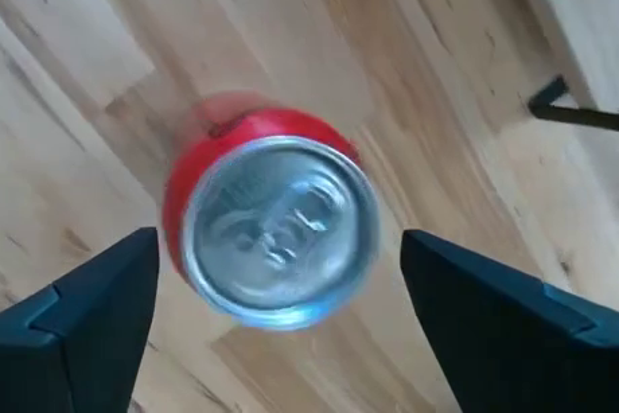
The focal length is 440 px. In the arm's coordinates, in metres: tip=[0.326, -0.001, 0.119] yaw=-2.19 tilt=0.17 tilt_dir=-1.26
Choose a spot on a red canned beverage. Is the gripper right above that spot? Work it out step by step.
Red canned beverage: at (271, 217)
Going straight down, the gripper lands at: (276, 215)
Offset right in the image ~ -0.002 m
Offset up in the image ~ 0.000 m
Image right, in the arm's axes = (cos(yaw), sin(yaw)) = (cos(-2.19), sin(-2.19)) = (-0.580, -0.814)
Image up, in the arm's axes = (-sin(yaw), cos(yaw)) = (0.814, -0.580)
Move = offset right * image right + offset up * image up = -0.002 * (-0.580, -0.814) + 0.000 * (0.814, -0.580) = (0.001, 0.002) m
Target = tip + move = (0.326, -0.001) + (0.001, 0.002) = (0.327, 0.001) m
Length of the move = sqrt(0.001**2 + 0.002**2) = 0.002 m
Lined up (within 0.02 m)? 0.002 < 0.02, so yes
